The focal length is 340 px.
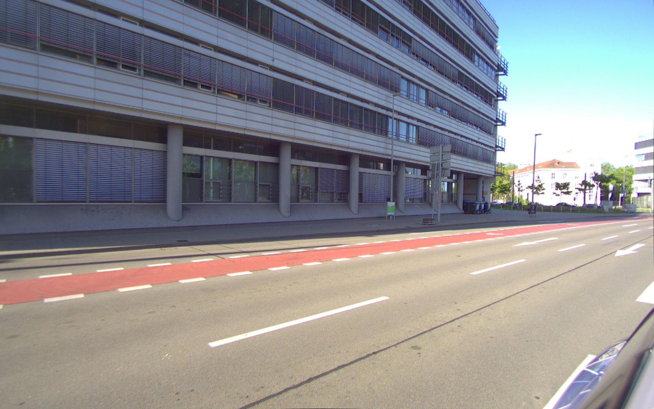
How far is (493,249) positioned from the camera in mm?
10997

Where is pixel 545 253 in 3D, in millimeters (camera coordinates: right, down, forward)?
(6692, 1517, 10144)

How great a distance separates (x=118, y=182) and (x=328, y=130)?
11.1 m

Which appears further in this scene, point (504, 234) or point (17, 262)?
point (504, 234)

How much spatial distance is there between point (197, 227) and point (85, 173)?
14.7ft

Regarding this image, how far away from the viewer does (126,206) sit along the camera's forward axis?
13.4 m

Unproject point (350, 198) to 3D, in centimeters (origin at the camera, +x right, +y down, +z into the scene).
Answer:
(190, -12, 2281)

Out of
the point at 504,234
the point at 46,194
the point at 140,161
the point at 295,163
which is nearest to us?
the point at 46,194

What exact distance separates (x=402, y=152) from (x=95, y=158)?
1960 cm

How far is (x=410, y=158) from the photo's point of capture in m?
26.7

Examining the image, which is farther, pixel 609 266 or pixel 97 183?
pixel 97 183

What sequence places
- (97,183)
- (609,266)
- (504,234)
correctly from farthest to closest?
(504,234), (97,183), (609,266)

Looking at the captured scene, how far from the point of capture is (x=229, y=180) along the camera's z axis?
55.4ft

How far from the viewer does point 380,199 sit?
25693mm

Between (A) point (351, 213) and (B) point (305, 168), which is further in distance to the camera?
(A) point (351, 213)

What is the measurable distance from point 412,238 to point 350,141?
29.6ft

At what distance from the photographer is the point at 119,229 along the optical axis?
1264 cm

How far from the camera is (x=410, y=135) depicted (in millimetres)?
26379

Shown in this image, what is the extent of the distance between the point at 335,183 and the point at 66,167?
14073 mm

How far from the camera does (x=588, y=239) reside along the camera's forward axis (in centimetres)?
1418

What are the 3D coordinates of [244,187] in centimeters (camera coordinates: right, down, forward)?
(-408, -66, 1760)

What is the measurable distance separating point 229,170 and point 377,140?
35.8ft

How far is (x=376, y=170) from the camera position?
25226 millimetres
